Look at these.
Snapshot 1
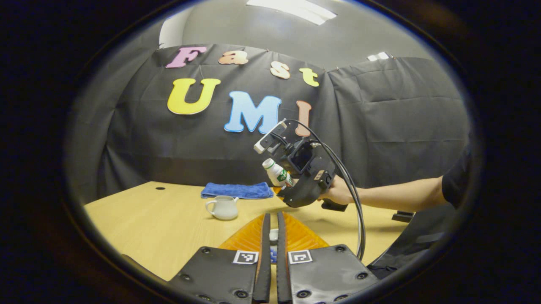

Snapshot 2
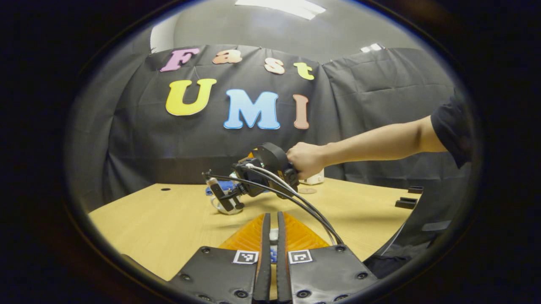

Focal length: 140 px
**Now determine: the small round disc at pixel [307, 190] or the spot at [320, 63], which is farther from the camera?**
The spot at [320, 63].

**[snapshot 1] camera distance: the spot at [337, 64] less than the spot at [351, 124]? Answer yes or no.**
No.

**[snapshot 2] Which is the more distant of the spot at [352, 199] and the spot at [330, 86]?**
The spot at [330, 86].

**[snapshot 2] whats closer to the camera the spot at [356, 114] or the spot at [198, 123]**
The spot at [198, 123].

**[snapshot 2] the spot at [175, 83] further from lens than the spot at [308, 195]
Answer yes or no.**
Yes.

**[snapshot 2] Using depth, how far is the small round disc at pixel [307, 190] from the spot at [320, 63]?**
Around 159.5 cm.

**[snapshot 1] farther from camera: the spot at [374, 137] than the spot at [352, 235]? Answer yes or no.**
Yes.

